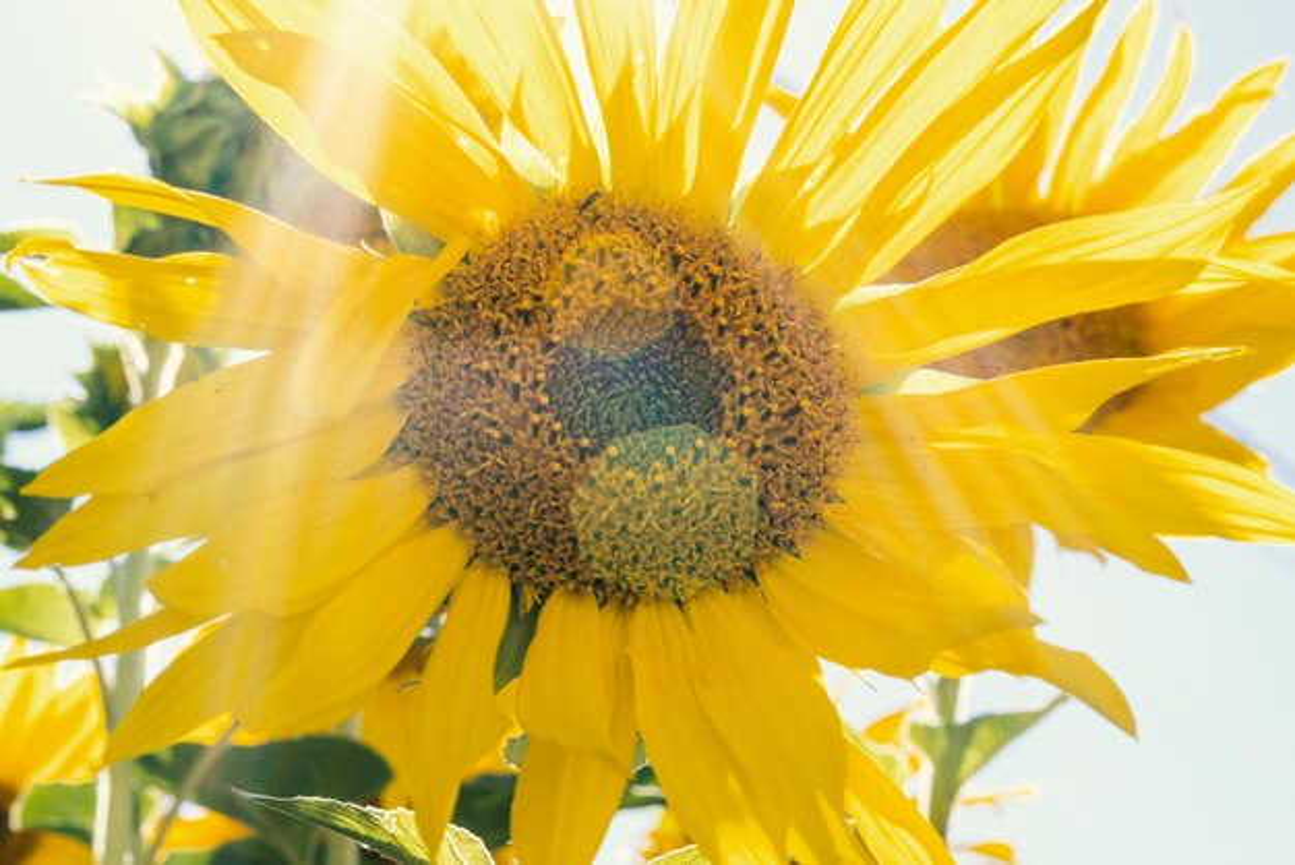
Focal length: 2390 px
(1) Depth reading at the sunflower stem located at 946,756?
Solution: About 1.044 meters
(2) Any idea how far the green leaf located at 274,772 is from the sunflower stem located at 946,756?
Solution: About 0.290 meters
